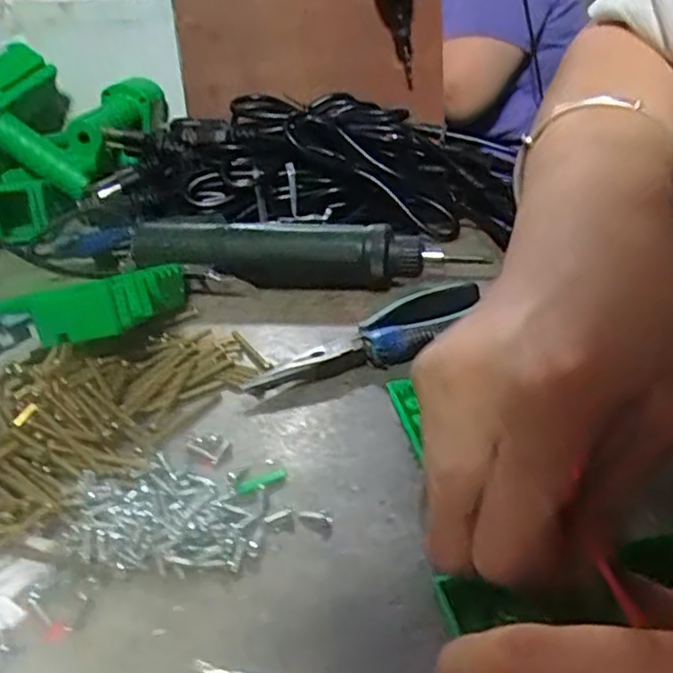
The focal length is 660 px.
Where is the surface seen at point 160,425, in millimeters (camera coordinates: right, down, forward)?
(-87, 45, 326)

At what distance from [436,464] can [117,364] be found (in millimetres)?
234

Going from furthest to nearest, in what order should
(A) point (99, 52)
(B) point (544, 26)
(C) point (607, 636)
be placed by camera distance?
(B) point (544, 26)
(A) point (99, 52)
(C) point (607, 636)

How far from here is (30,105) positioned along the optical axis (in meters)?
0.632

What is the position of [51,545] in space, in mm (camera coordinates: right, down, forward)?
(-111, 81, 256)

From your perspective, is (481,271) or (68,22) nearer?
(481,271)

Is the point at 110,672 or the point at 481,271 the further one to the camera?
the point at 481,271

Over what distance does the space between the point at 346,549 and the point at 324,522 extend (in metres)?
0.015

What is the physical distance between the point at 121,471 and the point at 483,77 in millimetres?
938

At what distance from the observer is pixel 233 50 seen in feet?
2.655

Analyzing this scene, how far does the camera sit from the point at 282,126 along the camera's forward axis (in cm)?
54.2

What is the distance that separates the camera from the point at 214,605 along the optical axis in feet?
0.752

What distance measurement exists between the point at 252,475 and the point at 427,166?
1.200 ft

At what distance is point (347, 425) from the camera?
31.4 cm

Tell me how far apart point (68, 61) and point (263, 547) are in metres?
0.683

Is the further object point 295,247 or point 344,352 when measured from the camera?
point 295,247

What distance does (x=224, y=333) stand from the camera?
409mm

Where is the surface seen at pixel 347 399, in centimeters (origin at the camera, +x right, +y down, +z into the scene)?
(0.6, 3.2, 33.3)

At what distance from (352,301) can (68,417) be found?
196 mm

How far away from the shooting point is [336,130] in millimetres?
534

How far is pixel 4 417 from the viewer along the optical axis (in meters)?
0.314

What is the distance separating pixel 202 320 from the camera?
1.415 feet

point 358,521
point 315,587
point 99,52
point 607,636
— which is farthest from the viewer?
point 99,52
